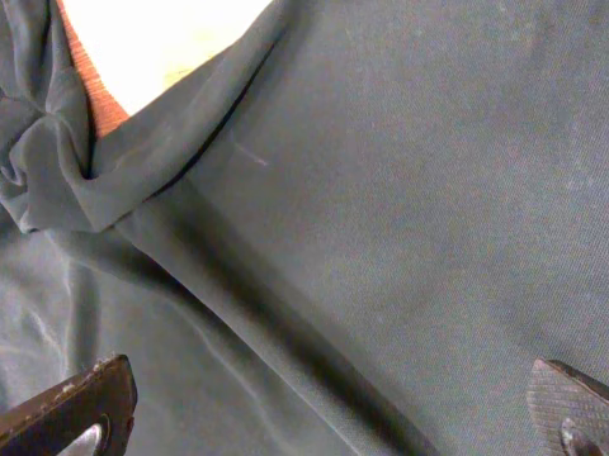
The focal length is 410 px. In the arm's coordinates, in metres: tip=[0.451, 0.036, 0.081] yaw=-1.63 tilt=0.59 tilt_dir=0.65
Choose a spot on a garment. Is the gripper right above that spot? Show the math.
Garment: at (400, 209)
Where the gripper would land: (425, 310)
Error right in the image ≈ -0.012 m
Error up in the image ≈ 0.043 m
Image right, in the arm's axes = (cos(yaw), sin(yaw)) = (cos(-1.63), sin(-1.63)) = (-0.059, -0.998)
Image up, in the arm's axes = (-sin(yaw), cos(yaw)) = (0.998, -0.059)
Move = error right · image right + error up · image up = -0.012 · (-0.059, -0.998) + 0.043 · (0.998, -0.059) = (0.044, 0.009) m
Goal = tip + move = (0.451, 0.036) + (0.044, 0.009) = (0.495, 0.045) m
Distance to move = √(0.044² + 0.009²) = 0.045 m
Lined up (within 0.02 m)? 0.045 ≥ 0.02, so no
